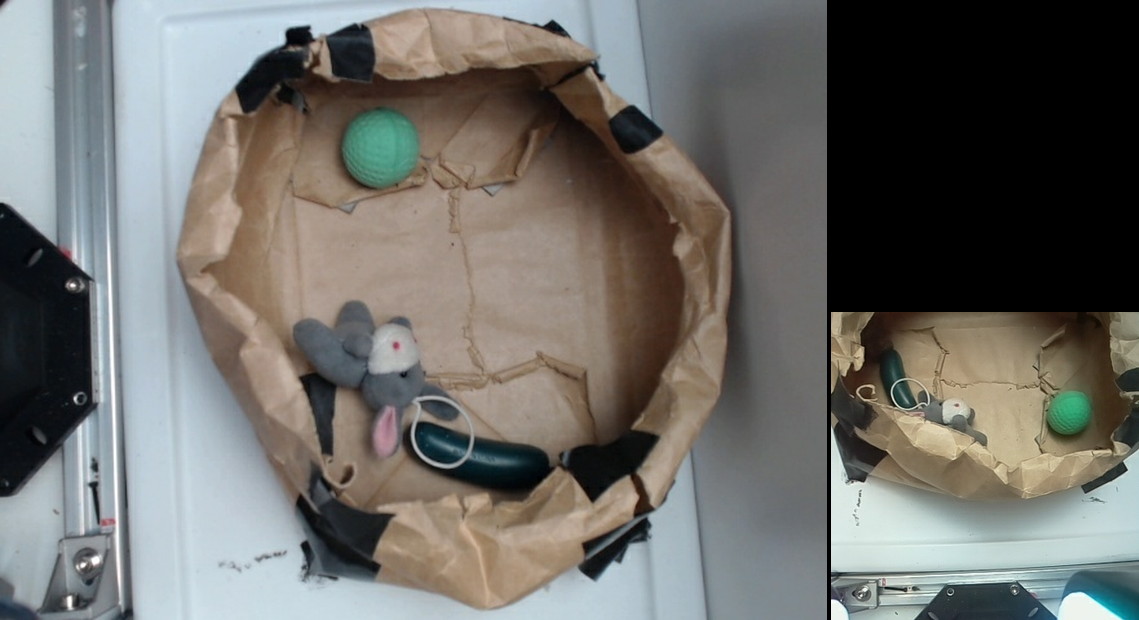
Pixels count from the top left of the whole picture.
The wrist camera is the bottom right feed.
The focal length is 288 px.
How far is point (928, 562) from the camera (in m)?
0.290
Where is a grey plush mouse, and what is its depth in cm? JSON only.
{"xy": [949, 413], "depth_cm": 25.3}
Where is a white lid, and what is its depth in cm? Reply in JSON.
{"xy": [966, 532], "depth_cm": 29.2}
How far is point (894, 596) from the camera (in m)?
0.289
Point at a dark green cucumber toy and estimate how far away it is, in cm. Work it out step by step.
Location: (895, 378)
Edge pixels: (882, 384), (905, 376)
Span in pixels = √((905 − 882)² + (384 − 376)²) = 24 px
Physical span ≈ 2.4 cm
Distance from the camera = focal length × physical span ÷ span in pixels = 288 × 2.4 ÷ 24 = 28.8 cm
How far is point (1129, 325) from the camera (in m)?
0.189
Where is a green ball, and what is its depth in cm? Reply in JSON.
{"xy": [1068, 411], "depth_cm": 27.0}
